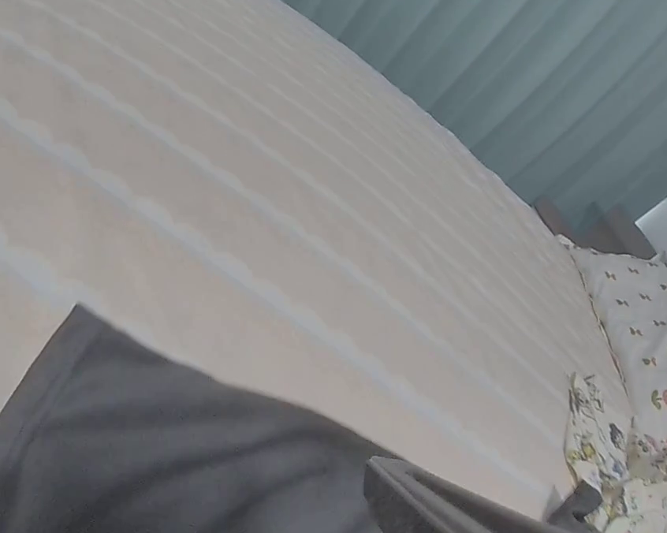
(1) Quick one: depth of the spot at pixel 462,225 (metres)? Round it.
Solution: Maybe 0.62 m.
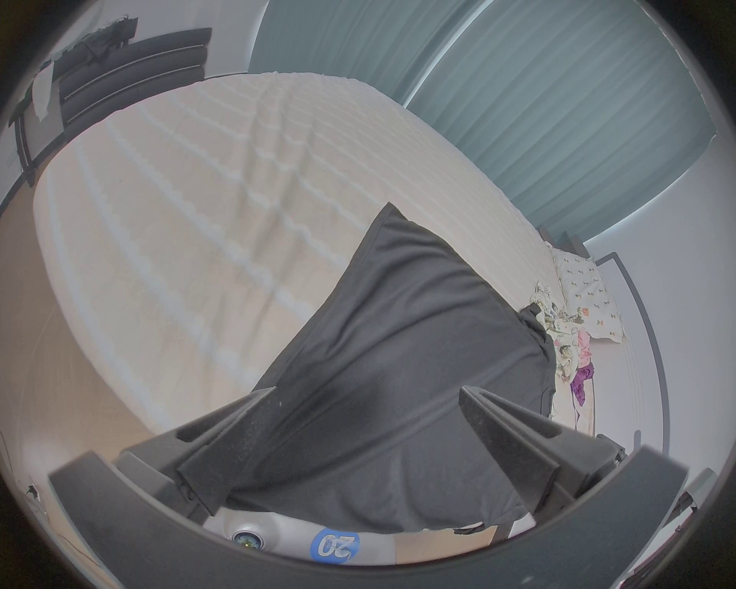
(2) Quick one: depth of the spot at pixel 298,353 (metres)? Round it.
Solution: Maybe 0.16 m.
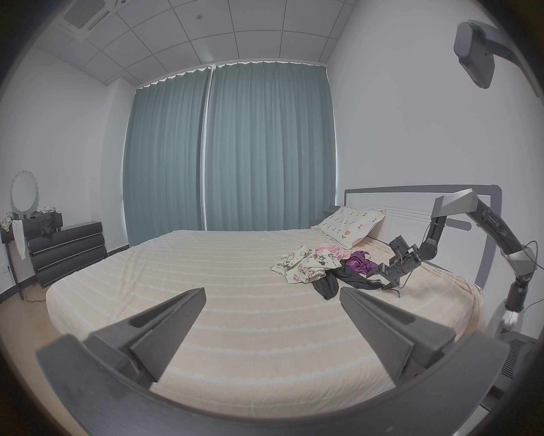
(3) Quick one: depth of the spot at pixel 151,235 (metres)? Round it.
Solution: Maybe 1.92 m.
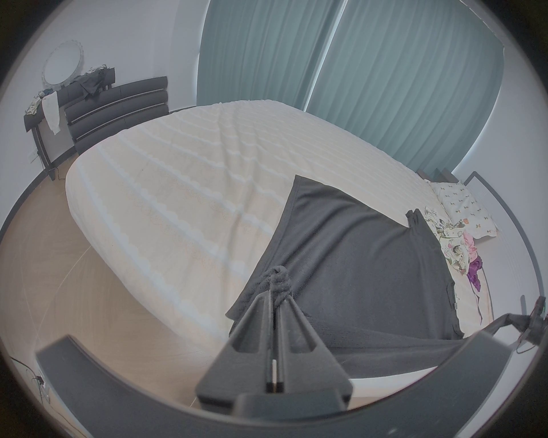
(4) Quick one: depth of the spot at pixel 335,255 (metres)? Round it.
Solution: Maybe 0.22 m.
